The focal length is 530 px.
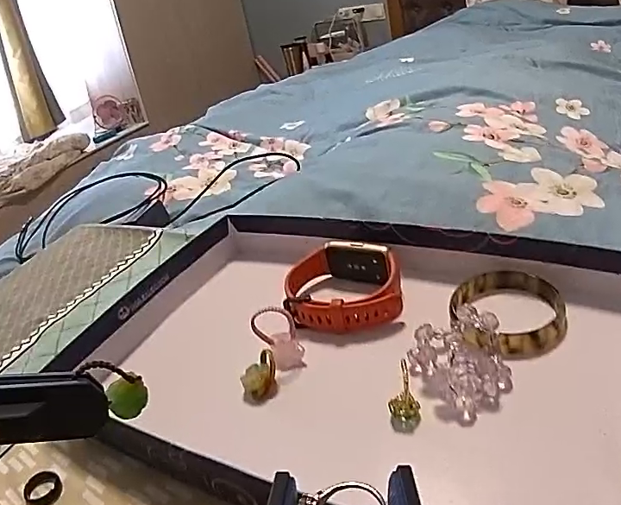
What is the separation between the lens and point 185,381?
0.28 meters

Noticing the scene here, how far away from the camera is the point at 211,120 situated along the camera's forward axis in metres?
1.25

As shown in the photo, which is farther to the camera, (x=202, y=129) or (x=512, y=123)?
(x=202, y=129)

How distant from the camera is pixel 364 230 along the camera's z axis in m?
0.33

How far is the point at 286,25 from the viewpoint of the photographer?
2780 millimetres

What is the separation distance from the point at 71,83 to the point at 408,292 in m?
2.73

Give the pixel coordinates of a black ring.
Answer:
[43, 490]

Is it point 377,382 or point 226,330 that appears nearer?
point 377,382

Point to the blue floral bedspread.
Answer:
(552,132)

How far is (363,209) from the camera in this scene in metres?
0.56

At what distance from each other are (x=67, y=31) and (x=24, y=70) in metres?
0.33

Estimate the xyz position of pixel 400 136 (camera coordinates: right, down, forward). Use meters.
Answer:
(0.116, -0.155, 0.684)

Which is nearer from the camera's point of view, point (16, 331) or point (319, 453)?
point (319, 453)

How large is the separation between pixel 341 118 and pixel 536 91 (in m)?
0.38

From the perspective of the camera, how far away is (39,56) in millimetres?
2296

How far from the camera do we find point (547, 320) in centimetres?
25.7

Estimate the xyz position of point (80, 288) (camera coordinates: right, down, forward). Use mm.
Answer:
(-193, 24, 417)

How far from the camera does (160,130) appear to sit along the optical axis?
101.53 inches

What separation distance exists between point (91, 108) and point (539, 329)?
9.144 feet
